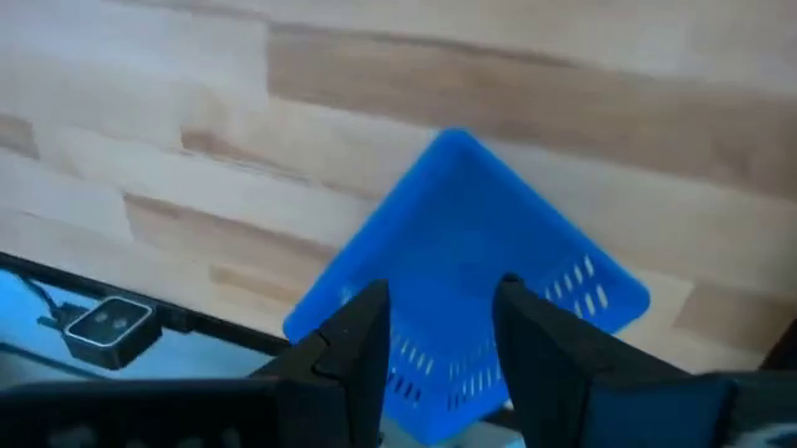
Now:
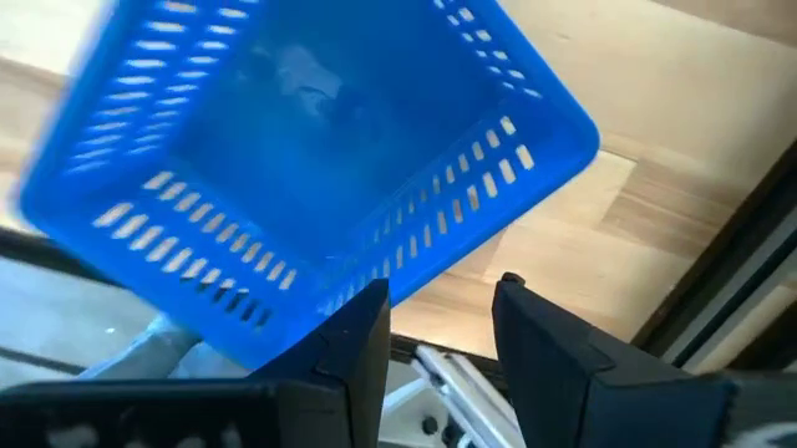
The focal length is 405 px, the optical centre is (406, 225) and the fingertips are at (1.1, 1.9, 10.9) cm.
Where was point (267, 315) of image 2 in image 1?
[419, 393]
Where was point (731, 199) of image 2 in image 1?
[788, 307]
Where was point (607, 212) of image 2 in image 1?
[679, 316]
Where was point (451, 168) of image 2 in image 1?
[549, 291]
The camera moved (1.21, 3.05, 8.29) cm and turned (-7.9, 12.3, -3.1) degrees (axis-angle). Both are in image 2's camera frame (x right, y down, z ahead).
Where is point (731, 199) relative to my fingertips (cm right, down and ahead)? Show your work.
In image 1: (788, 307)
Lens distortion: small
With the camera's turn undone = (788, 307) rotated by (7.9, -12.3, 3.1) degrees = (642, 257)
Parallax in x = 642 − 731 = -89 px
Pixels from centre = 642 − 406 = 236 px
Depth = (focal length × move right − pixels from centre × move ahead) ÷ parallax = (405 × 1.21 − 236 × 8.29) ÷ (-89) = (490.05 − 1956.44) ÷ (-89) = -1466.39 ÷ (-89) = 16.5 cm
Right of the camera ≈ 13.4 cm
Down from the camera ≈ -1.0 cm
Offset = (right, down, depth) − fingertips = (13.4, -1.0, 16.5) − (1.1, 1.9, 10.9) = (12.3, -2.9, 5.6) cm
Would closing now pinch that exact spot? no
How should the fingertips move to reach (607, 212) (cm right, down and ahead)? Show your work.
In image 1: (679, 316)
Lens distortion: small
With the camera's turn undone = (679, 316) rotated by (7.9, -12.3, 3.1) degrees = (560, 263)
Parallax in y = 263 − 212 = 51 px
Pixels from centre = 263 − 225 = 38 px
Depth = (focal length × move down − pixels from centre × move ahead) ÷ parallax = (405 × 3.05 − 38 × 8.29) ÷ 51 = (1235.25 − 315.02) ÷ 51 = 920.23 ÷ 51 = 18.0 cm
Right of the camera = (x − centre x) × depth ÷ focal length = (607 − 406) × 18.0 ÷ 405 = 8.9 cm
Down from the camera = (y − centre y) × depth ÷ focal length = (212 − 225) × 18.0 ÷ 405 = -0.6 cm
Offset = (right, down, depth) − fingertips = (8.9, -0.6, 18.0) − (1.1, 1.9, 10.9) = (7.8, -2.5, 7.1) cm
Would closing now pinch that exact spot? no
